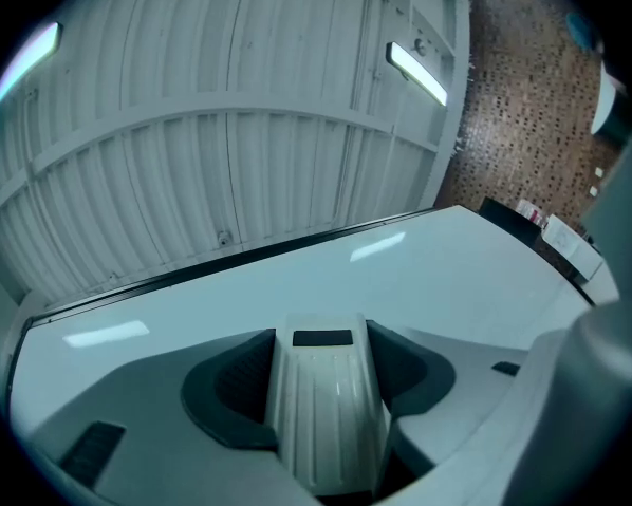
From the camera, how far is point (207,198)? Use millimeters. About 1036 millimeters.
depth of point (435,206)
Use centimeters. 212.1 centimeters or so.
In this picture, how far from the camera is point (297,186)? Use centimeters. Approximately 136.9 centimeters.
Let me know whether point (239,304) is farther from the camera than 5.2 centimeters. Yep
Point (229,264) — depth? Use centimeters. Roughly 15.1 centimeters.
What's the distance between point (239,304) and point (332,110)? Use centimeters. Best guess: 144.7 centimeters.
